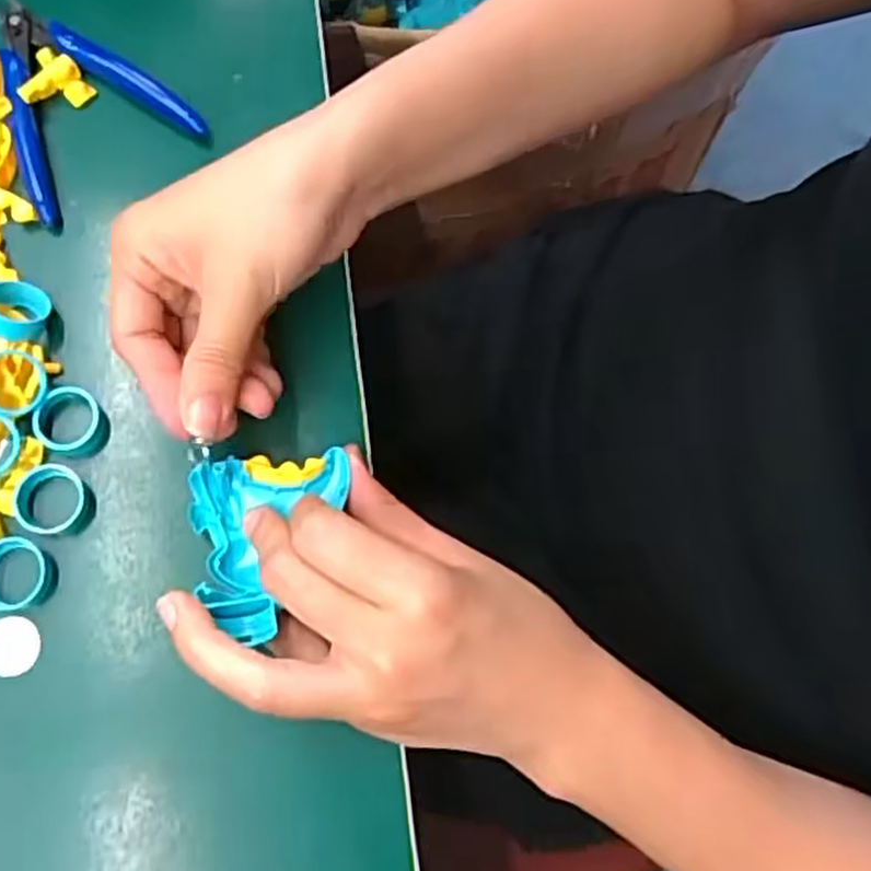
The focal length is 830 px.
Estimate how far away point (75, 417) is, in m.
0.317
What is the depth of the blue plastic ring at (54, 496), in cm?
31.4
